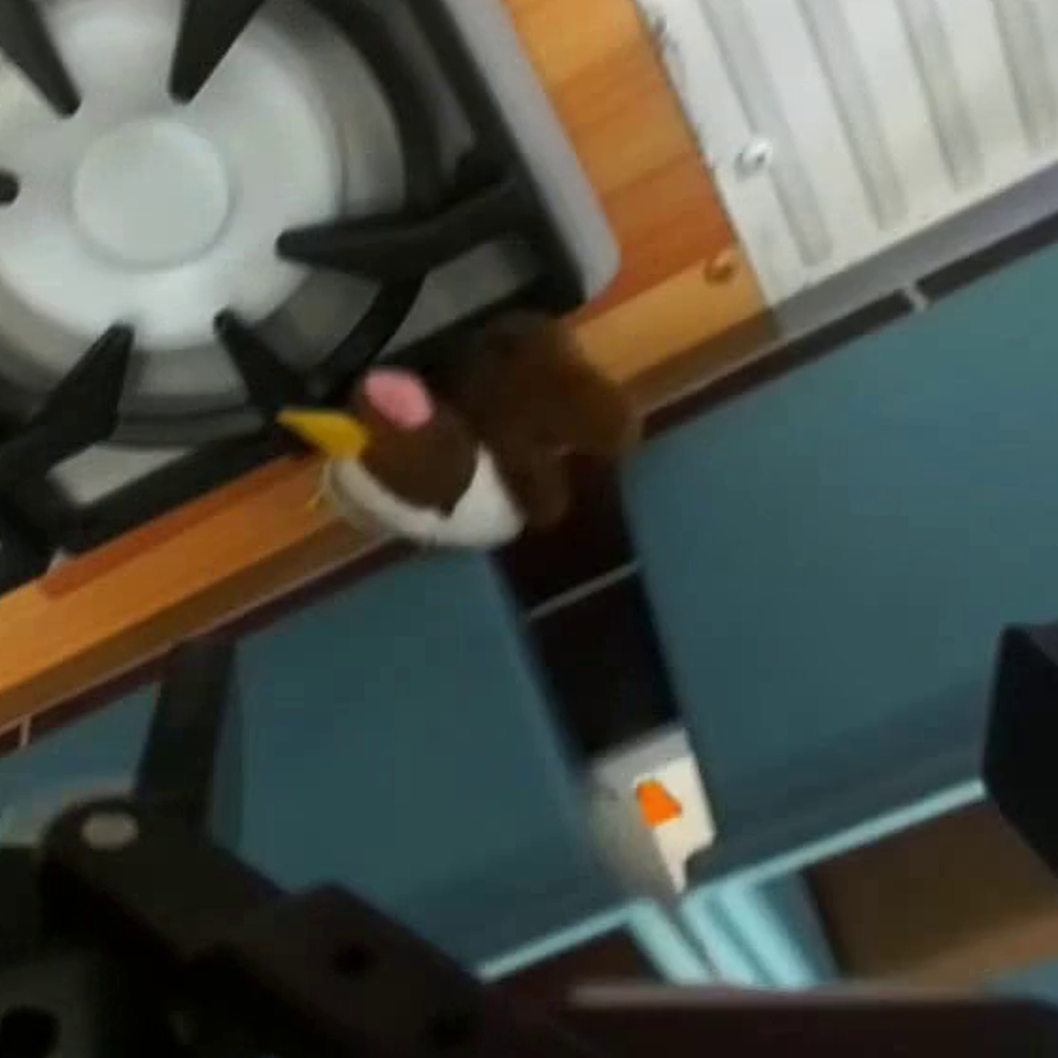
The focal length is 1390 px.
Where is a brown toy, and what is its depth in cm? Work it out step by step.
Pixel: (448, 458)
Endpoints: (332, 501), (615, 385)
Span in the image = sqrt((615 - 332)^2 + (501 - 385)^2) = 306 px
True span: about 6.2 cm
Distance from the camera = focal length * true span / span in the image = 1390 * 6.2 / 306 = 28.2 cm
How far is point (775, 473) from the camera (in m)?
0.296
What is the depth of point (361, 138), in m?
0.273
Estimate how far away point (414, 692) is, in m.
0.294
